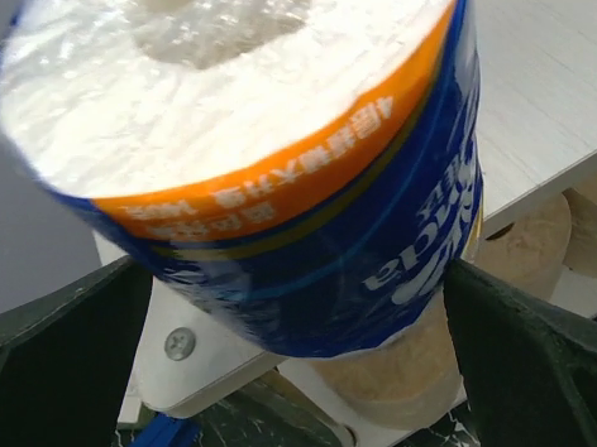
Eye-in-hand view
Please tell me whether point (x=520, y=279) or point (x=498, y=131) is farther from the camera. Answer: Point (x=520, y=279).
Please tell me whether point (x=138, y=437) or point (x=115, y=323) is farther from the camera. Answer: Point (x=138, y=437).
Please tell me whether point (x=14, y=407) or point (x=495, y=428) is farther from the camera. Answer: Point (x=495, y=428).
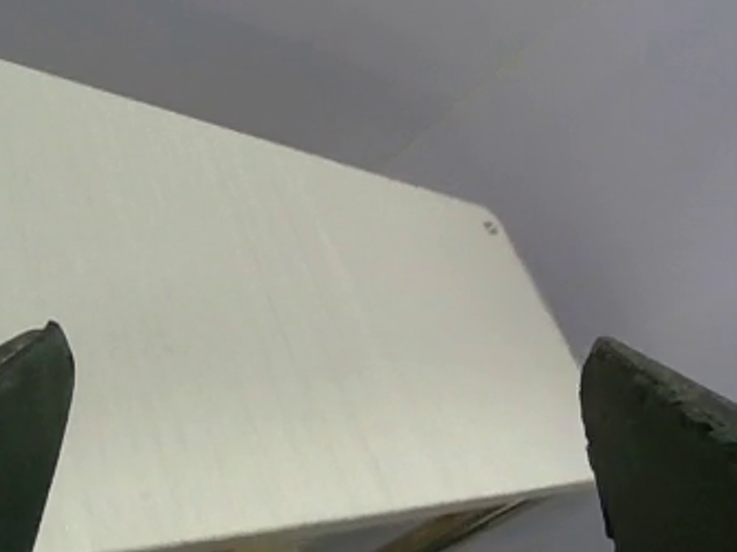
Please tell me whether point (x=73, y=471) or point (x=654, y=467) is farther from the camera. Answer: Point (x=73, y=471).
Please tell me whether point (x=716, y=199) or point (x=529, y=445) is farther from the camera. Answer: Point (x=716, y=199).
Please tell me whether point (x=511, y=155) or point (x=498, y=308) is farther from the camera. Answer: Point (x=511, y=155).
